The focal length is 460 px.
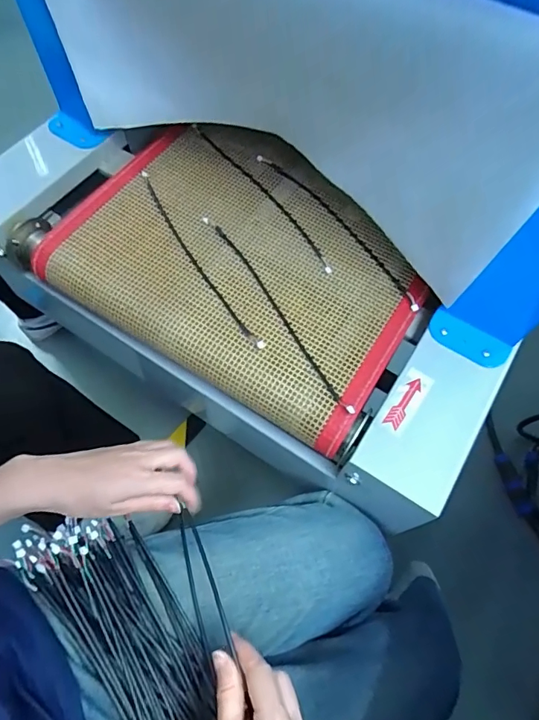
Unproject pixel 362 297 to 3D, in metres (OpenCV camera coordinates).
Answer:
(0.101, -0.068, 0.494)

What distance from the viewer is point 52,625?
14.62 inches

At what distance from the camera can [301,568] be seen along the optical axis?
423 millimetres

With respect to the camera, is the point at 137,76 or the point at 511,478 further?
the point at 511,478

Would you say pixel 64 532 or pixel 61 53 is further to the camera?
pixel 61 53

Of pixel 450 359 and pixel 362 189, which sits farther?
pixel 362 189

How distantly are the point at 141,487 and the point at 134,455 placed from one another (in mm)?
30

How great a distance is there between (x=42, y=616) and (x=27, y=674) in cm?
4.1

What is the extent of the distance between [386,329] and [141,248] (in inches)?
11.19

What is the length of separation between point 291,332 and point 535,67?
0.280 m

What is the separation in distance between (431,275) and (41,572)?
0.451 metres

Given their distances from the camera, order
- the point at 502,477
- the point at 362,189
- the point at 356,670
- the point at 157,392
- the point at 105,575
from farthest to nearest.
the point at 157,392, the point at 502,477, the point at 362,189, the point at 356,670, the point at 105,575

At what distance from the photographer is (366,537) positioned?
1.480ft

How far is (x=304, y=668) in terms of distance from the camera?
1.451 feet

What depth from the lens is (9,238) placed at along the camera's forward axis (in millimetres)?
524

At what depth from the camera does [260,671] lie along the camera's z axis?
0.998ft

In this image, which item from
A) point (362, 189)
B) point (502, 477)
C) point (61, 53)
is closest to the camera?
point (362, 189)

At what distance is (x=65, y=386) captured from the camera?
62.6cm

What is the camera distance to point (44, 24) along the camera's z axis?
610 mm

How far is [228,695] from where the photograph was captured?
0.992 ft

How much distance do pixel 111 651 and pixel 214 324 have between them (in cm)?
30.0

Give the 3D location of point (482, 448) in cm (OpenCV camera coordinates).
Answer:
(46.0, 19.1, 99.0)

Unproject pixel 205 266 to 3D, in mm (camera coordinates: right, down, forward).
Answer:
(-71, -104, 507)
